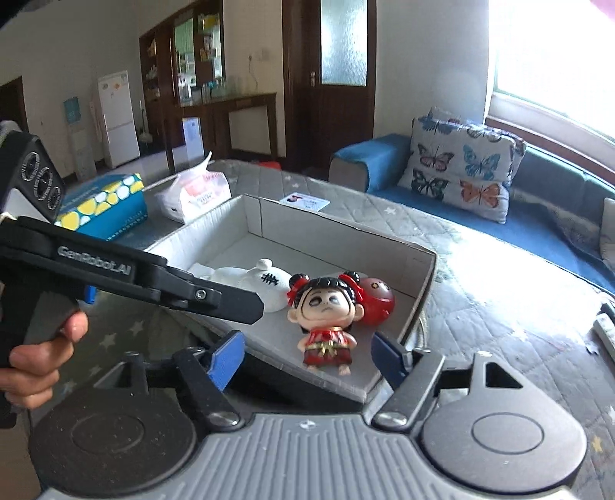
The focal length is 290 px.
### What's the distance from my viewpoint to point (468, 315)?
302 mm.

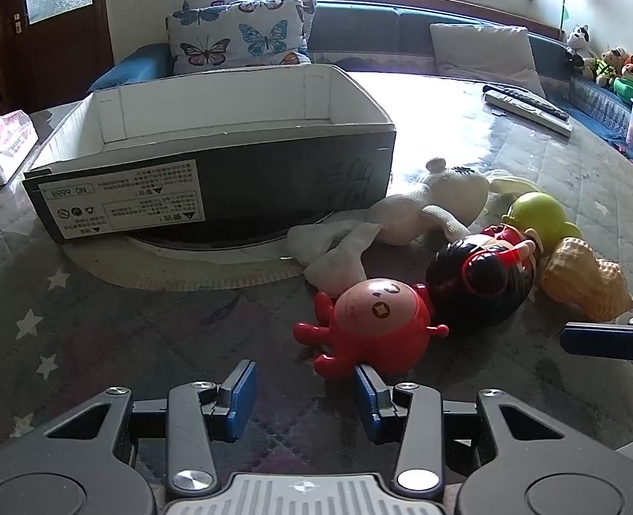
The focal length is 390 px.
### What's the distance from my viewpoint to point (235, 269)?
250 mm.

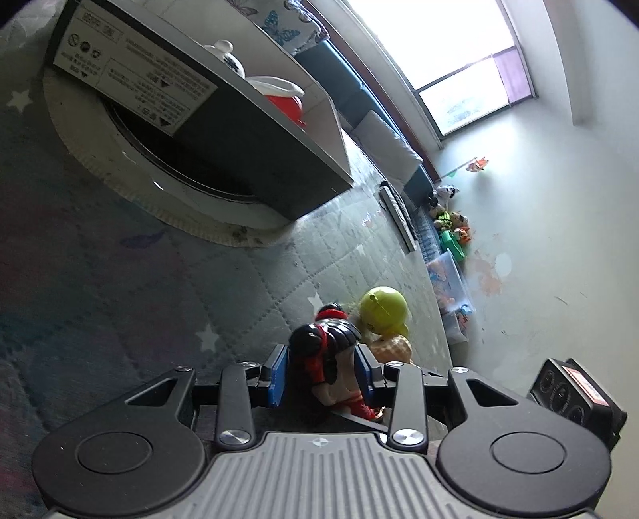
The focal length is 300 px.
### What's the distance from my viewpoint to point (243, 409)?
74 mm.

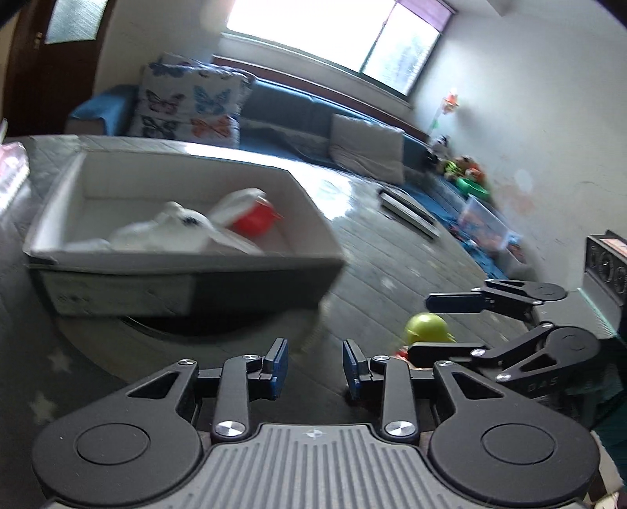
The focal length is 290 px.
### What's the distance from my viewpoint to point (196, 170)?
322 mm.

